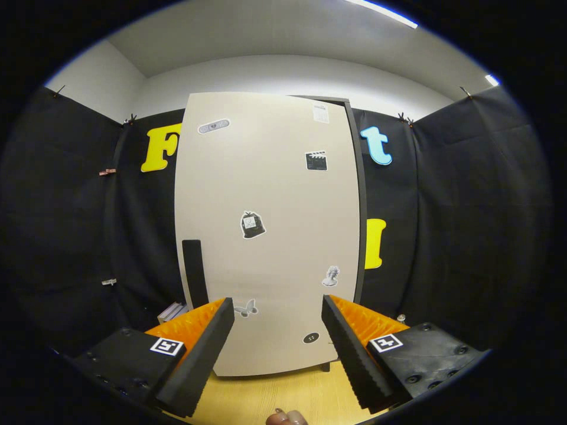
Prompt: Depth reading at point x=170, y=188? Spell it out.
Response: Seventy-six centimetres

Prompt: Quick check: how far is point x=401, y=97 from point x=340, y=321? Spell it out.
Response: One hundred sixty-one centimetres

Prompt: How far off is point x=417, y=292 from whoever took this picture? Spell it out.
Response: Eighty-five centimetres

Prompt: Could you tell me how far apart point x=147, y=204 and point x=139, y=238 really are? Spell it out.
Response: Nineteen centimetres

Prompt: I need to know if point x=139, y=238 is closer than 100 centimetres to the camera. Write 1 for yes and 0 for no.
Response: 1

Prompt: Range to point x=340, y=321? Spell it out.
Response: Ten centimetres

